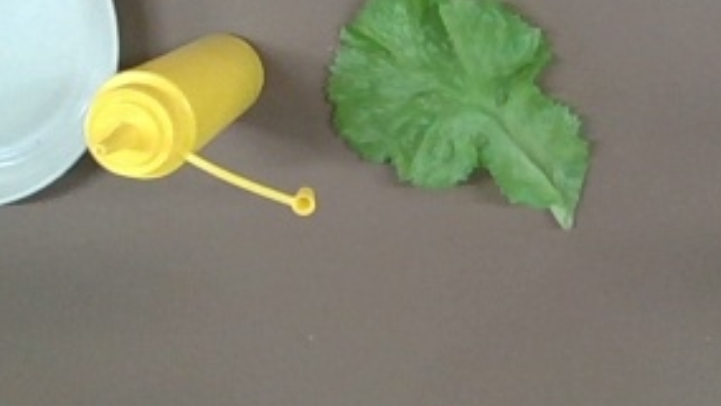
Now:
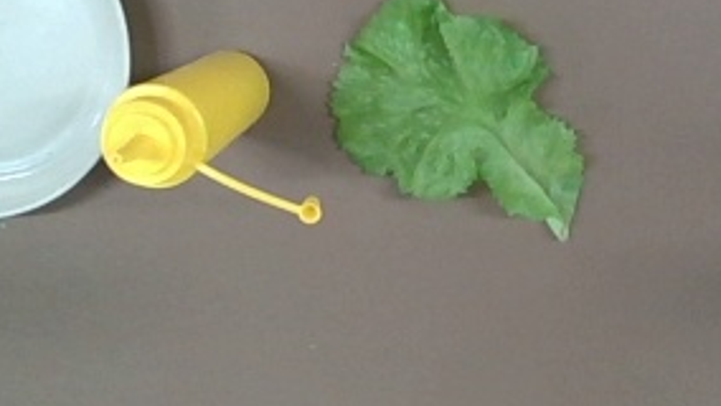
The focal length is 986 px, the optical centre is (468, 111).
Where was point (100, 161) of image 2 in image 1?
[86, 151]
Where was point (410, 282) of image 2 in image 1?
[409, 272]
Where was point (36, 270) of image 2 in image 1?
[26, 260]
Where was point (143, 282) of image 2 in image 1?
[135, 273]
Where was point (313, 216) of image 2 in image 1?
[307, 208]
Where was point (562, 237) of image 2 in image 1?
[566, 225]
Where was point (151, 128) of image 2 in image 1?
[137, 117]
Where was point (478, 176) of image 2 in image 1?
[479, 163]
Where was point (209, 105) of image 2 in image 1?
[198, 92]
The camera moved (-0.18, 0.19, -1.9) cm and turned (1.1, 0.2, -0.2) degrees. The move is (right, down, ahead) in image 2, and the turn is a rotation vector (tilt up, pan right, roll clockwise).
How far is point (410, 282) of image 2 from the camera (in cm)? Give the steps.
In image 1: (409, 272)
Lens distortion: small
With the camera's turn undone = (409, 272) rotated by (-1.1, -0.2, 0.2) degrees = (405, 291)
Disparity in y = 291 − 282 = 9 px, too small to triangulate
Estimated depth ≈ 59.6 cm
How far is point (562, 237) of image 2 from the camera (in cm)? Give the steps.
In image 1: (566, 225)
Lens distortion: small
With the camera's turn undone = (566, 225) rotated by (-1.1, -0.2, 0.2) degrees = (562, 245)
Disparity in y = 245 − 237 = 8 px, too small to triangulate
Estimated depth ≈ 57.9 cm
